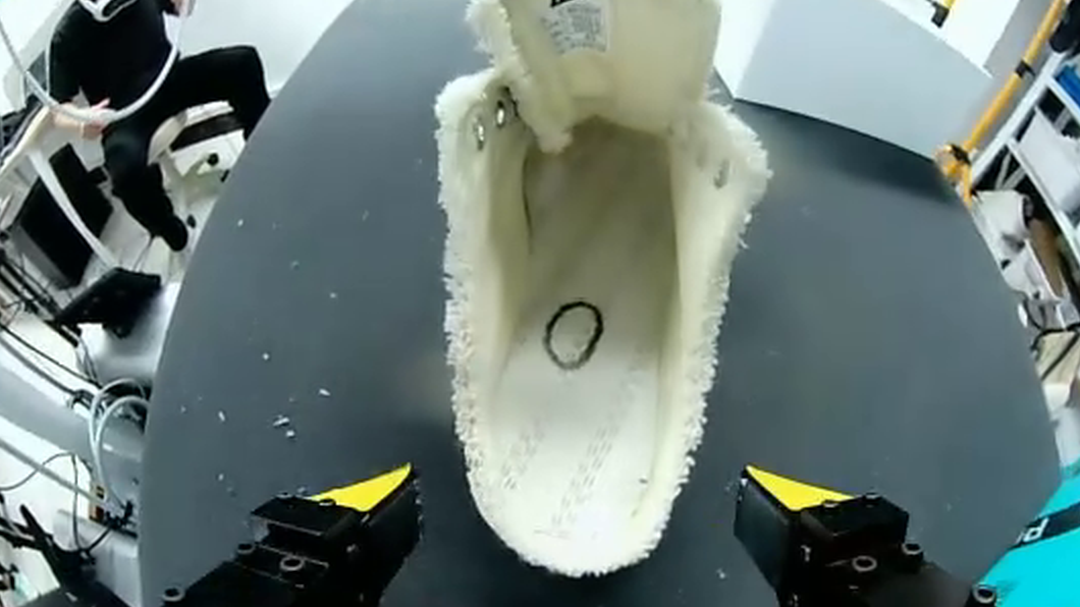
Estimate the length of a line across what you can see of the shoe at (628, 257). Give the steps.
Actual span: about 8.0 cm
Edge pixels: (447, 268), (734, 252)
Apparent span = sqrt((734 - 447)^2 + (268 - 252)^2) = 287 px
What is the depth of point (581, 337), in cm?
17.7
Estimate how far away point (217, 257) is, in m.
0.181
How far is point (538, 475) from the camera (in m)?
0.147
